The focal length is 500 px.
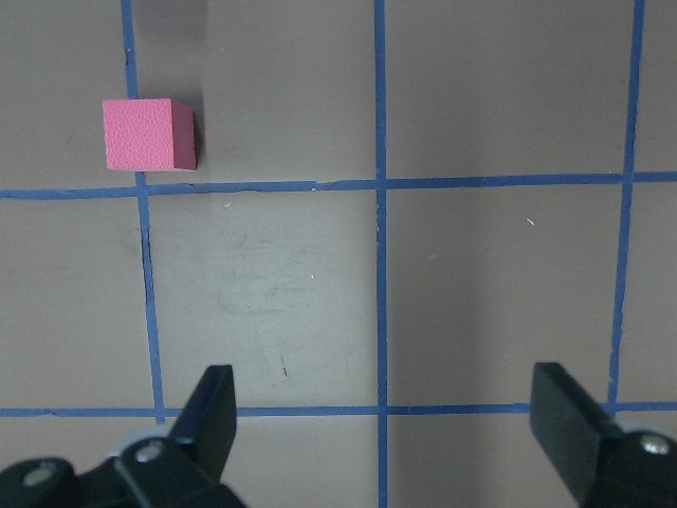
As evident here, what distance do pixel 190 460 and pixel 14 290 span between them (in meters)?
0.52

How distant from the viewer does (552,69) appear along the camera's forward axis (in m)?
0.47

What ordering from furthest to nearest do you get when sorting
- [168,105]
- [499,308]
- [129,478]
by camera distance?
[499,308] → [168,105] → [129,478]

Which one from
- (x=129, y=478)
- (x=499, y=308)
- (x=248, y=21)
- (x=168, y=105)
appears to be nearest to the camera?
(x=129, y=478)

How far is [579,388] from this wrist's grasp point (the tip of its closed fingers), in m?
0.06

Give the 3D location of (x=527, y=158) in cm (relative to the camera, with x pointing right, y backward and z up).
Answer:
(17.5, -48.2, 9.2)

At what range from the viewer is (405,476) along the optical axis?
0.54m

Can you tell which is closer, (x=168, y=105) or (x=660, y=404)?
(x=168, y=105)

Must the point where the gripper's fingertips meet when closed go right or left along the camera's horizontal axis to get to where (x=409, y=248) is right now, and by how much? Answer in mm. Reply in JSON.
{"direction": "right", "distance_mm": 51}

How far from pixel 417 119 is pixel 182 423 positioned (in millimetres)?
418

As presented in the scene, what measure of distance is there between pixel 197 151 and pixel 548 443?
43.8cm

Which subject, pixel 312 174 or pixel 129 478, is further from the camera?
pixel 312 174

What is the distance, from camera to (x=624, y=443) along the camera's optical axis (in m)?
0.10

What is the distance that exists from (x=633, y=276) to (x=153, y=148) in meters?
0.47

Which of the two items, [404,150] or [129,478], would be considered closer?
[129,478]

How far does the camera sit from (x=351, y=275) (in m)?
0.51

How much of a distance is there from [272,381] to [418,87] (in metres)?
0.33

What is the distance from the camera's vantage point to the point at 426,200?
0.49 metres

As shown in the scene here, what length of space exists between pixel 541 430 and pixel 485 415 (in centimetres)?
41.5

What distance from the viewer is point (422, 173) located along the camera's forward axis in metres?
0.49

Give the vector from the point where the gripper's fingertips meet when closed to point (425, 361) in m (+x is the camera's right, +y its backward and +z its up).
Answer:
(0.070, -0.357, -0.075)

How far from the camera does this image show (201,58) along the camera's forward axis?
1.563 feet

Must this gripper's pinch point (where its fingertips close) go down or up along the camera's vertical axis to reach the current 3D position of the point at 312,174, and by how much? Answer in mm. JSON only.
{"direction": "up", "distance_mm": 117}

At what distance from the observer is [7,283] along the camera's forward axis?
1.692ft

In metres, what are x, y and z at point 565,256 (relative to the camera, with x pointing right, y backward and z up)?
(0.218, -0.496, -0.004)

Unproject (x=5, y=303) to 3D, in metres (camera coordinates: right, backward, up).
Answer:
(-0.360, -0.519, -0.053)

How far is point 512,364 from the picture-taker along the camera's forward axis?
514 mm
